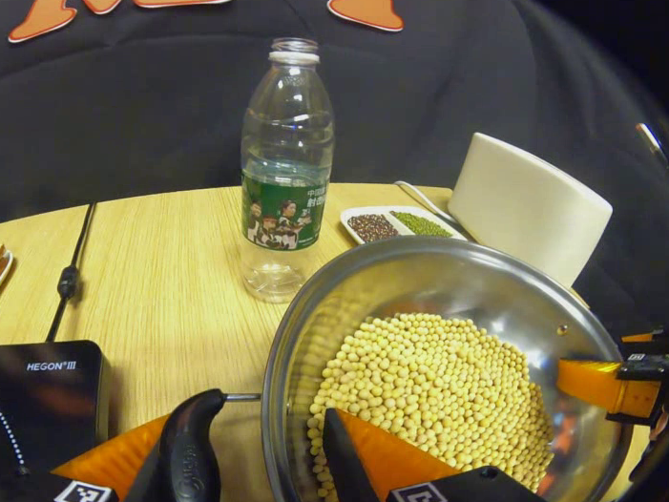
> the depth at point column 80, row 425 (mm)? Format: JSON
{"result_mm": 79}
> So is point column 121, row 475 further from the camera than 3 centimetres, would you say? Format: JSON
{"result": true}
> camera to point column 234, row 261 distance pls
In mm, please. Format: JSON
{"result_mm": 282}
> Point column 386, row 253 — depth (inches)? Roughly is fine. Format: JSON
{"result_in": 8}
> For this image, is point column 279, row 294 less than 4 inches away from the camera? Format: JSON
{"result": false}
